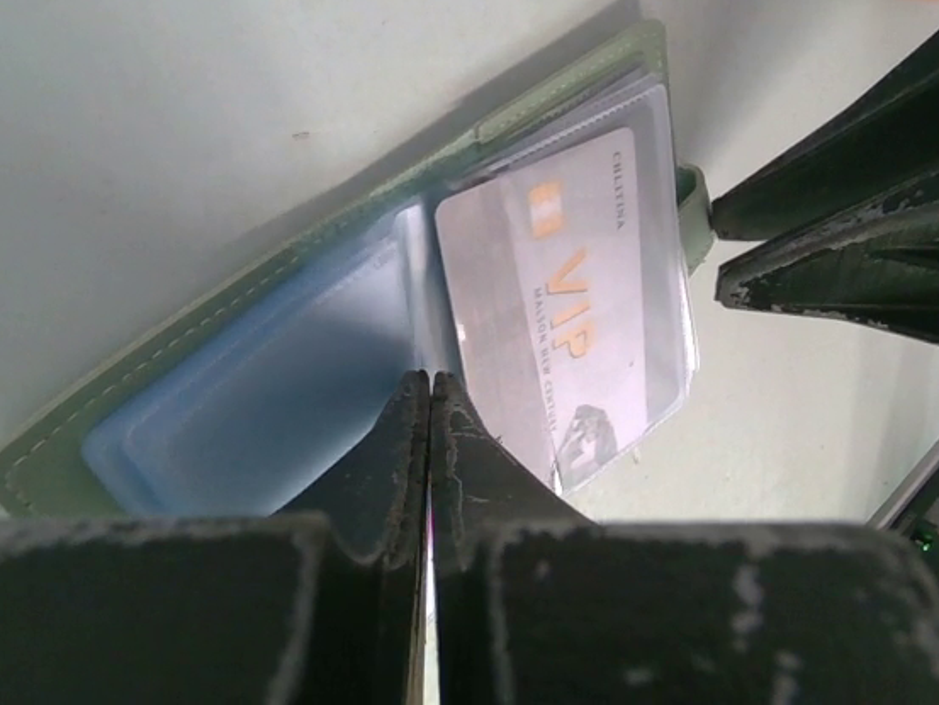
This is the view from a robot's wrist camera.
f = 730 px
Should the gripper translate right or left in the image frame to decrease separation from the silvery credit card at (537, 230)?
Answer: Right
For horizontal centring in the photo, must the card holder at (321, 276) travel left or right?
Answer: Right
